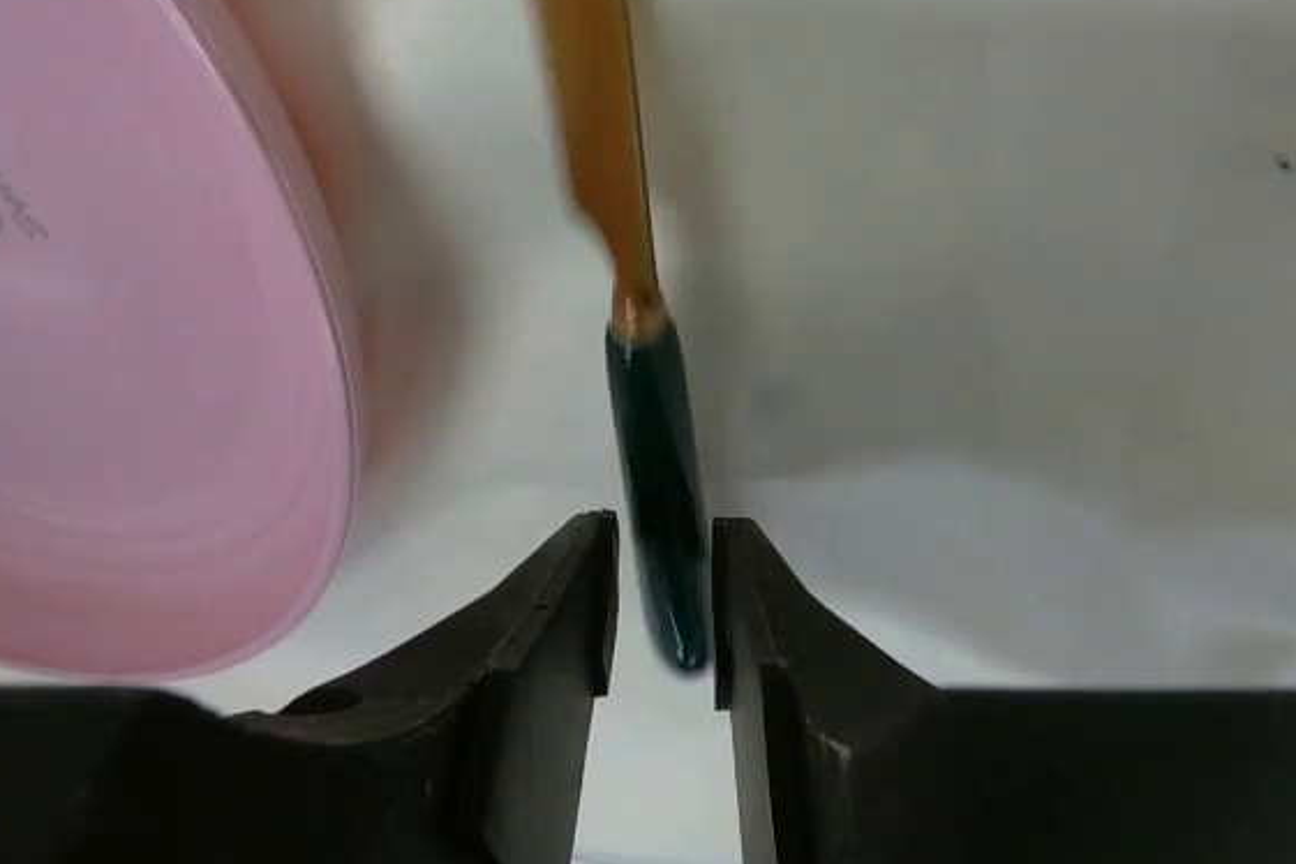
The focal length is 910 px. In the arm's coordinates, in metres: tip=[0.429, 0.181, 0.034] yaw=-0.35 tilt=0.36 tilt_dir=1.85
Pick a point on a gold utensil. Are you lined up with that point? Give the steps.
Gold utensil: pixel (620, 266)
Spot straight below the gripper: (668, 520)
Offset right in the picture ~ -0.007 m
Offset up in the picture ~ 0.044 m
Picture right, in the arm's axes = (cos(yaw), sin(yaw)) = (cos(-0.35), sin(-0.35)) = (0.939, -0.343)
Picture up, in the arm's axes = (-sin(yaw), cos(yaw)) = (0.343, 0.939)
Move = offset right * picture right + offset up * picture up = -0.007 * (0.939, -0.343) + 0.044 * (0.343, 0.939) = (0.009, 0.044) m
Target = tip + move = (0.429, 0.181) + (0.009, 0.044) = (0.438, 0.225) m
Distance to move = sqrt(0.009**2 + 0.044**2) = 0.045 m
Lined up (within 0.02 m)? 0.045 >= 0.02, so no
